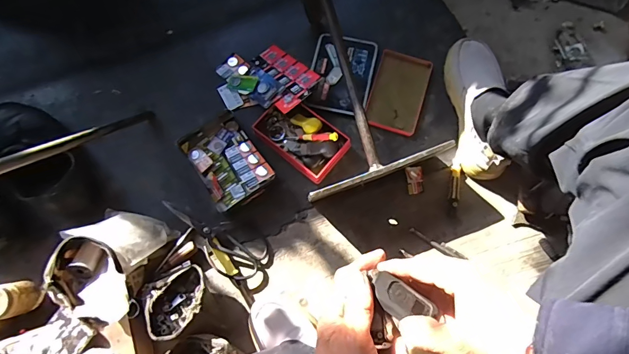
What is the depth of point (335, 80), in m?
0.745
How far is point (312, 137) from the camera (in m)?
0.696
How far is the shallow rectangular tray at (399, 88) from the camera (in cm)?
74.6
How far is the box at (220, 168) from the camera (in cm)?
70.9
